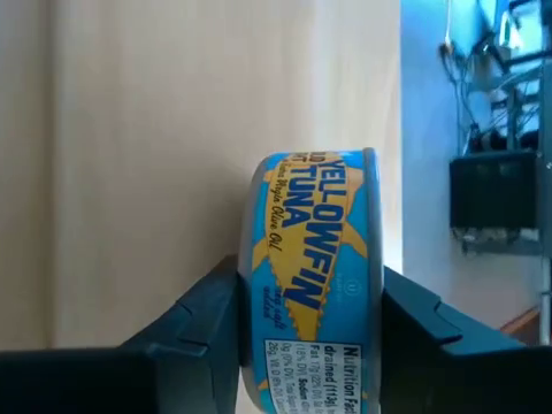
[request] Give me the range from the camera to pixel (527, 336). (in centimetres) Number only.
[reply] 346.6
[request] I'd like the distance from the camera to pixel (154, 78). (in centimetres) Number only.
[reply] 12.3
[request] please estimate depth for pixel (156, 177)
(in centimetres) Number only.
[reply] 12.3
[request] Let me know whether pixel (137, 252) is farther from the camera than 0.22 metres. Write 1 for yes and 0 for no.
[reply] 0
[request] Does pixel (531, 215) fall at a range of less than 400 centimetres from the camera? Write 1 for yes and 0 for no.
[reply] 1
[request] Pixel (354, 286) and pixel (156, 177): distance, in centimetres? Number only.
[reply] 7.6
